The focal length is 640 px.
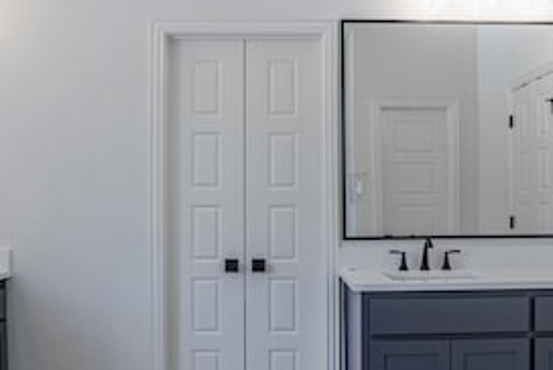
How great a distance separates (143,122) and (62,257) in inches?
30.3

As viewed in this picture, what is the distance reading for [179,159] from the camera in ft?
10.6

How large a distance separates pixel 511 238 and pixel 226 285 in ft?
4.73

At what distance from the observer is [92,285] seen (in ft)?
10.4

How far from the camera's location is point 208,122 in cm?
324

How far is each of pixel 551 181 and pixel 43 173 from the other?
250 centimetres

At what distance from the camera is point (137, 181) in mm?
3158

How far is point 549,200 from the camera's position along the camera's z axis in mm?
3136

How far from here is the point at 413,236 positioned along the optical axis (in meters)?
3.12

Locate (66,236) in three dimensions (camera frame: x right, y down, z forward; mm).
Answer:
(-1028, 256, 3163)

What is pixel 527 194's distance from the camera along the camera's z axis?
3.14 metres

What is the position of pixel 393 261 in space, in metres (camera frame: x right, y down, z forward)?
(0.58, 0.38, 3.13)

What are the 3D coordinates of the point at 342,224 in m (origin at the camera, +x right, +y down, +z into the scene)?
(0.33, 0.20, 3.13)

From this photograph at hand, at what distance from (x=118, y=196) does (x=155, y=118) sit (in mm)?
419

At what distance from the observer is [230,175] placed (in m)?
3.23

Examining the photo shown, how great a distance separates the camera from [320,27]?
3.16m

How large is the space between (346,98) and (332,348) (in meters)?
1.24

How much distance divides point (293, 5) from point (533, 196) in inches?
59.6
